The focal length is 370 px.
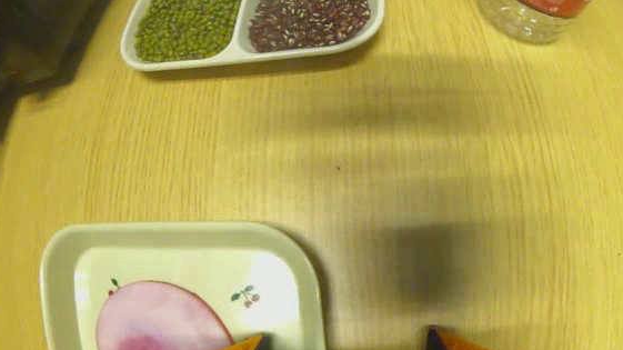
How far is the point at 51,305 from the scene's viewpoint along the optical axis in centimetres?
14.7

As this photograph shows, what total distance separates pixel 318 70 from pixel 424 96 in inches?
2.24

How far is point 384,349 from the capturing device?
0.136 metres

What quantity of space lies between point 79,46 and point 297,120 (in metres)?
0.198

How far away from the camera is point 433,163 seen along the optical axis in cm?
15.9

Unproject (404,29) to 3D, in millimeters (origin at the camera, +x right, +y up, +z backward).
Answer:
(51, 95, -183)

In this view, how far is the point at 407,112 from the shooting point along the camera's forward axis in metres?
0.167

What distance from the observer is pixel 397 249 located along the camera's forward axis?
0.149 meters

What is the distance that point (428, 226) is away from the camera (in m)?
0.150

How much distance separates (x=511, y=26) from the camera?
16.7 cm

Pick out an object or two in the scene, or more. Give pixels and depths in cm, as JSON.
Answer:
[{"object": "pale square plate", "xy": [281, 341], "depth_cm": 14.0}]

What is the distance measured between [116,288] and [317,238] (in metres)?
0.109

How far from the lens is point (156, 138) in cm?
17.9

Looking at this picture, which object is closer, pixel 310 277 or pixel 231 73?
pixel 310 277

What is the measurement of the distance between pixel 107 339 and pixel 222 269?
8.3 cm

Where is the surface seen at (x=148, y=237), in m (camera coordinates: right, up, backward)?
(-0.079, -0.033, -0.156)

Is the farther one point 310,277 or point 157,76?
point 157,76
